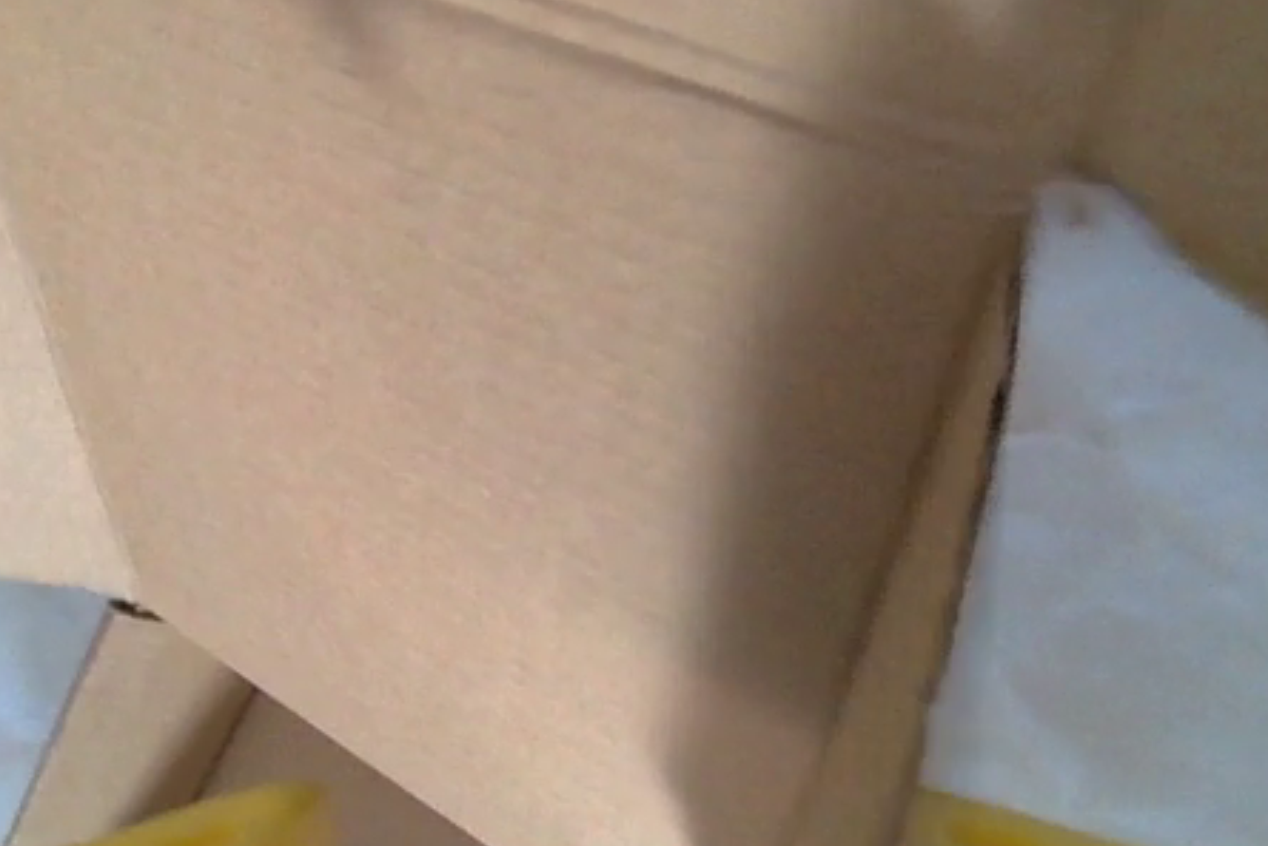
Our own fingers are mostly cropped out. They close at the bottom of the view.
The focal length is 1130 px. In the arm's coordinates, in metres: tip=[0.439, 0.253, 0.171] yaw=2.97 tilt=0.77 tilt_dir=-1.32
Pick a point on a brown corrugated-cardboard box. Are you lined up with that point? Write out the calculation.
Brown corrugated-cardboard box: pixel (394, 197)
Spot straight below the gripper: (732, 791)
Error right in the image ≈ -0.030 m
Error up in the image ≈ 0.069 m
Image right, in the arm's axes = (cos(yaw), sin(yaw)) = (cos(2.97), sin(2.97)) = (-0.985, 0.171)
Image up, in the arm's axes = (-sin(yaw), cos(yaw)) = (-0.171, -0.985)
Move = error right · image right + error up · image up = -0.030 · (-0.985, 0.171) + 0.069 · (-0.171, -0.985) = (0.018, -0.073) m
Target = tip + move = (0.439, 0.253) + (0.018, -0.073) = (0.457, 0.180) m
Length of the move = √(0.018² + (-0.073)²) = 0.075 m
Lined up (within 0.02 m)? 0.075 ≥ 0.02, so no
